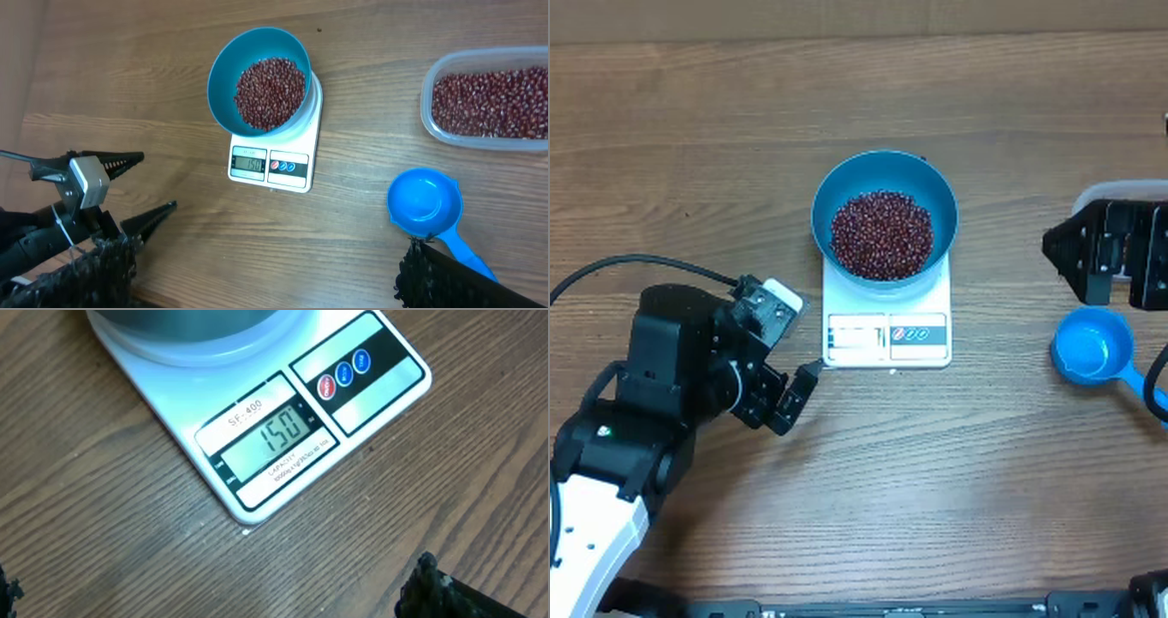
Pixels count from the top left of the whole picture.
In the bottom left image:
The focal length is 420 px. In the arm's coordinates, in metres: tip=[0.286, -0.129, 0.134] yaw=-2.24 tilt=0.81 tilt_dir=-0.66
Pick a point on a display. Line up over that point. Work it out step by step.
Display: at (279, 436)
Where the gripper would land: (215, 590)
Offset right in the picture ≈ 0.037 m
Offset up in the picture ≈ 0.083 m
Picture right, in the arm's axes = (cos(yaw), sin(yaw)) = (cos(-2.24), sin(-2.24)) = (-0.620, -0.784)
Picture up, in the arm's axes = (-sin(yaw), cos(yaw)) = (0.784, -0.620)
Move = offset right × picture right + offset up × picture up = 0.037 × (-0.620, -0.784) + 0.083 × (0.784, -0.620) = (0.042, -0.080) m
New position = tip + move = (0.286, -0.129) + (0.042, -0.080) = (0.328, -0.209) m
Length of the move = √(0.042² + (-0.080)²) = 0.090 m
Lined up before the move (within 0.02 m)? 0.090 ≥ 0.02, so no
